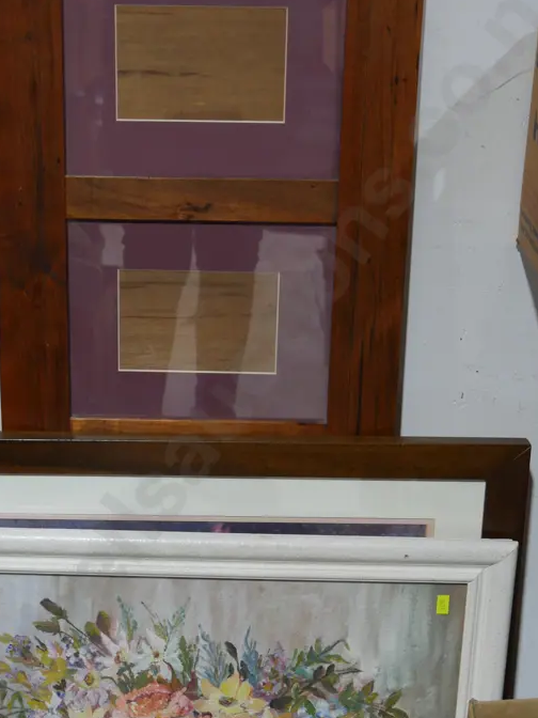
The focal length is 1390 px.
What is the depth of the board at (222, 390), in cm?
129.9
